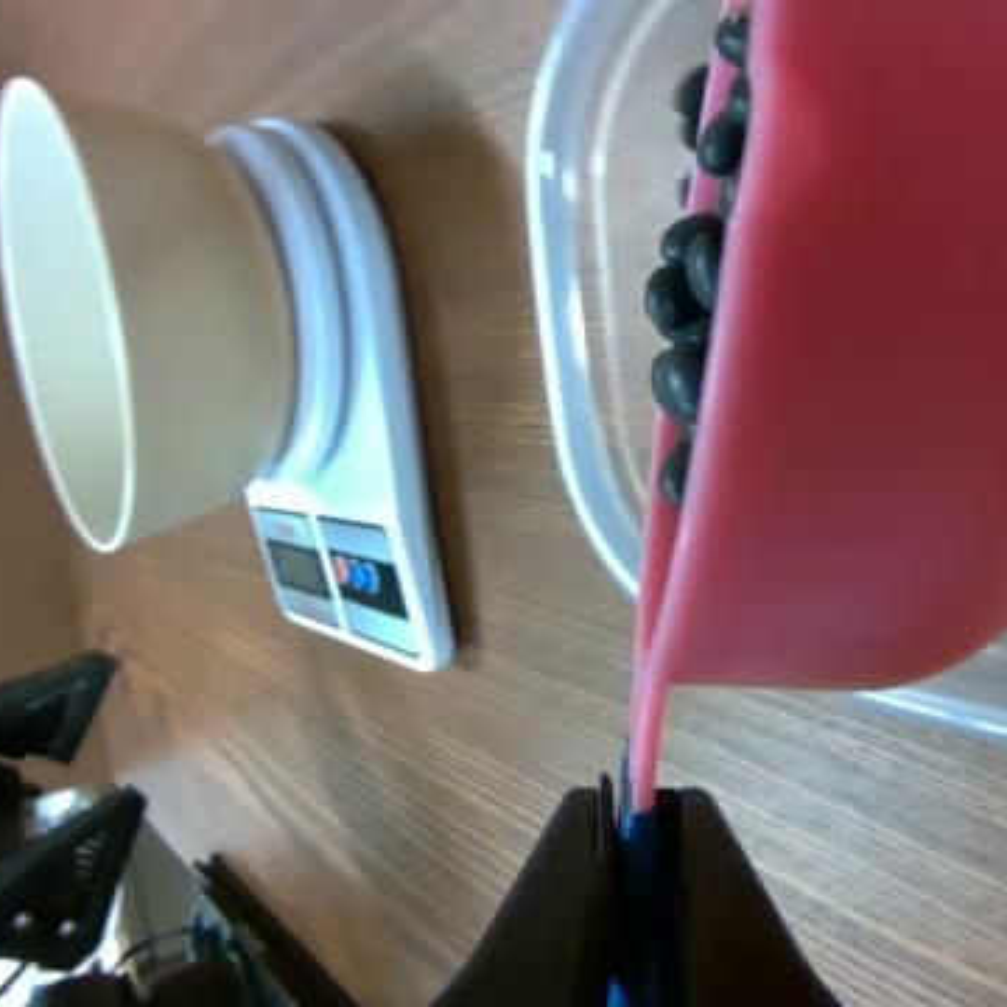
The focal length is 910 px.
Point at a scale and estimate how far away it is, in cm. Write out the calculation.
Pixel: (337, 499)
Opposite edges: (283, 122), (361, 648)
Size in pixels = √((361 − 283)² + (648 − 122)²) = 532 px
True size ≈ 21.4 cm
Depth = focal length × true size / size in pixels = 910 × 21.4 / 532 = 36.6 cm
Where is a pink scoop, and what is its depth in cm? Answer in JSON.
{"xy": [941, 309], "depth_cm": 6.6}
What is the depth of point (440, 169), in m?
0.313
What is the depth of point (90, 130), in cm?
28.0
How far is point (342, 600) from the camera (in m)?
0.398
